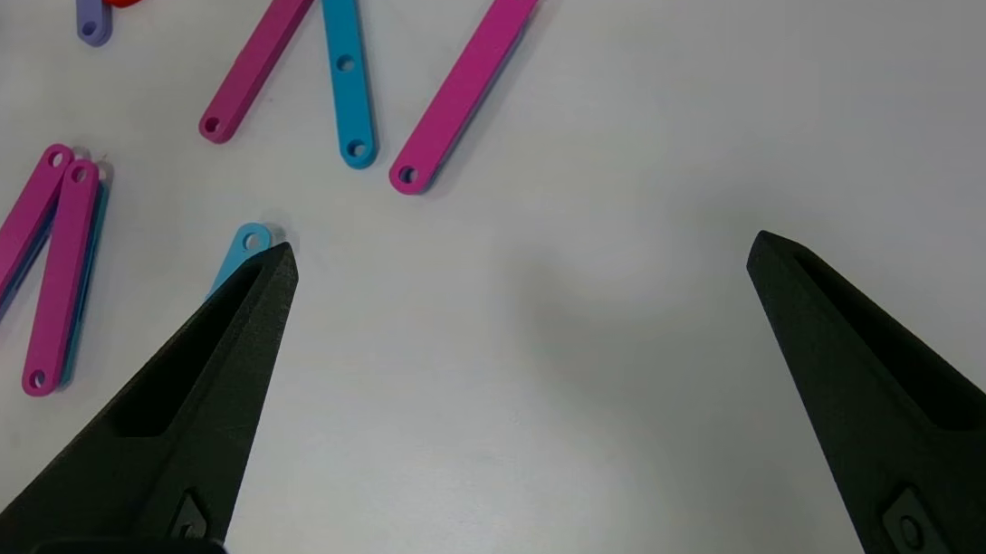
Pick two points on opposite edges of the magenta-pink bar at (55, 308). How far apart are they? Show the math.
Actual size: about 12.9 cm
Edges: (38, 395), (85, 159)
Apparent size = sqrt((85 - 38)^2 + (395 - 159)^2) = 241 px
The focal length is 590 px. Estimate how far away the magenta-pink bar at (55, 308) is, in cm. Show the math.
Depth = focal length * actual size / apparent size = 590 * 12.9 / 241 = 31.6 cm
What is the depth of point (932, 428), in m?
0.07
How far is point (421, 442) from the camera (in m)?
0.27
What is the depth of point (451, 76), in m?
0.29
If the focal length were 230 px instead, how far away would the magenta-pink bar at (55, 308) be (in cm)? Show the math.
Depth = focal length * actual size / apparent size = 230 * 12.9 / 241 = 12.3 cm
